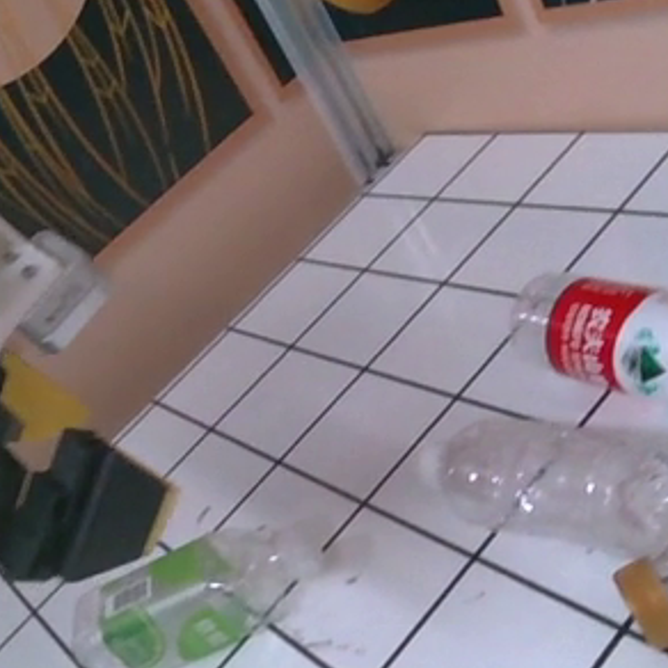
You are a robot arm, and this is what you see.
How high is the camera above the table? 39 centimeters
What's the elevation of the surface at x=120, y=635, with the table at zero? 5 centimeters
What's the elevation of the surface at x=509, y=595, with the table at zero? 0 centimeters
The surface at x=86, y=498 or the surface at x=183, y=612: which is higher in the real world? The surface at x=86, y=498
